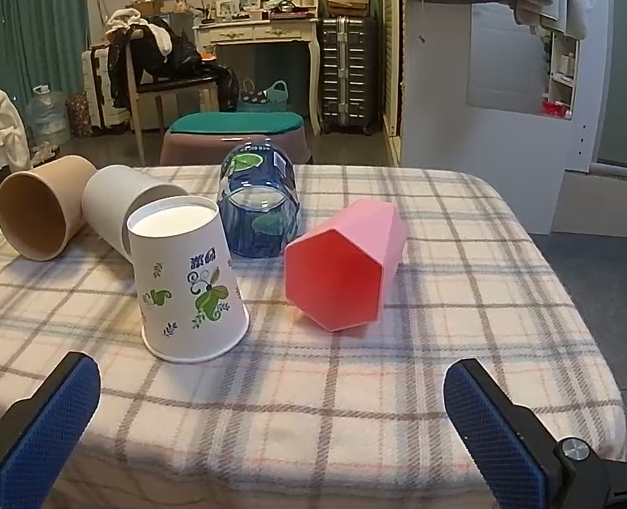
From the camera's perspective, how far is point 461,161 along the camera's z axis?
129.7cm

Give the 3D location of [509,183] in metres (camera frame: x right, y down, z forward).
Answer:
(0.688, -0.240, 1.313)

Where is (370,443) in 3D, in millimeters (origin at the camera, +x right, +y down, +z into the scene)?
(30, 94, 189)

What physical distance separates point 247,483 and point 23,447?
0.141 meters

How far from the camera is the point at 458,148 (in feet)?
4.187

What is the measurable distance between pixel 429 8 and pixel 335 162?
106.7 centimetres

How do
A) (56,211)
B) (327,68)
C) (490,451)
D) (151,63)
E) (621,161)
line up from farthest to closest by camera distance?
(327,68), (151,63), (621,161), (56,211), (490,451)

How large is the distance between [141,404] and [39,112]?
3.007 metres

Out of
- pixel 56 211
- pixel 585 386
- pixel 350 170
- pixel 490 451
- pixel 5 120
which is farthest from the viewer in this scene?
pixel 5 120

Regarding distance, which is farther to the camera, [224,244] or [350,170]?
[350,170]

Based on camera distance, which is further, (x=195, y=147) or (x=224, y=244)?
(x=195, y=147)

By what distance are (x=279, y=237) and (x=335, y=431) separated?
0.565ft

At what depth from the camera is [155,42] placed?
1635 mm

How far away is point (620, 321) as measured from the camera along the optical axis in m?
0.966

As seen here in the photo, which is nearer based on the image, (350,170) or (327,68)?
(350,170)

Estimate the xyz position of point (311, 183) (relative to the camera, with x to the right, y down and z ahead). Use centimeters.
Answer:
(-0.2, -8.1, 46.7)

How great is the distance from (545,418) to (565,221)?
147.6 cm

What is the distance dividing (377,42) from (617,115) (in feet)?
4.801

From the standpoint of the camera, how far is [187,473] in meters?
0.179

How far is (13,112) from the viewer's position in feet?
4.579

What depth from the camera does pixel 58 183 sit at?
0.310 meters

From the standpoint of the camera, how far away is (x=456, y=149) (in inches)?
50.40

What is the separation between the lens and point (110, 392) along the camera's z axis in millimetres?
211
